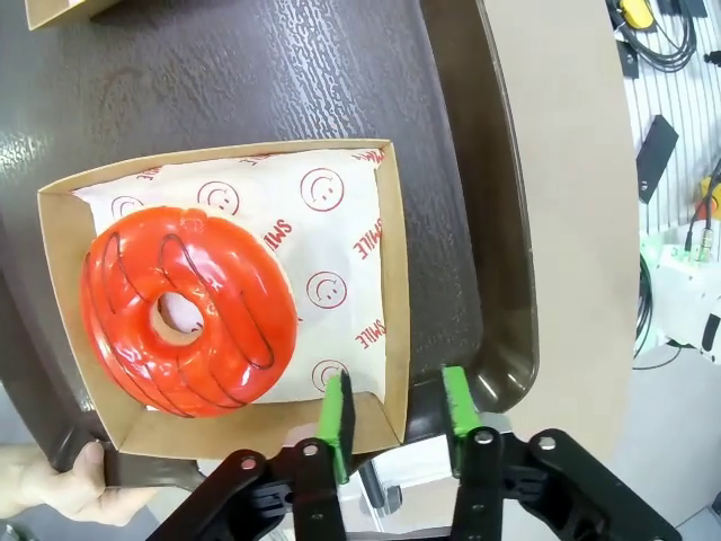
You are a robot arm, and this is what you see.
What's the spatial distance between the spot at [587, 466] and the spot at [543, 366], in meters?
It's about 0.436 meters.
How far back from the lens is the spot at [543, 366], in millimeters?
That's 477 millimeters.
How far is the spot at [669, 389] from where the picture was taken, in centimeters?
158.5 centimeters from the camera.
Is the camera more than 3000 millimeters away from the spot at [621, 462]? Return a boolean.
False
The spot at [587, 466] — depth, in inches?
Looks like 3.3 inches.
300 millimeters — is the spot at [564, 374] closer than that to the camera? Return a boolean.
False
